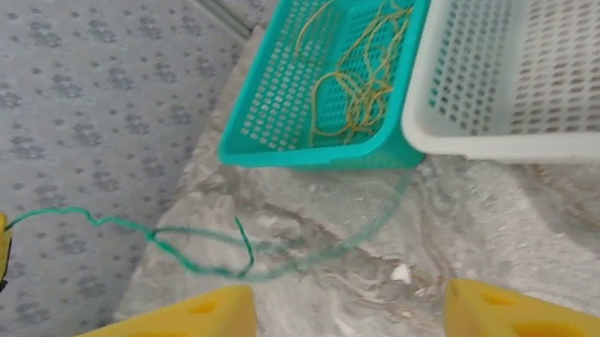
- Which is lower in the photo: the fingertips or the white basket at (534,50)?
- The fingertips
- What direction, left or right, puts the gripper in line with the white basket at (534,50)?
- Right
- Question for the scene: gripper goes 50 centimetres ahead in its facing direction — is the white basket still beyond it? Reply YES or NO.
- NO
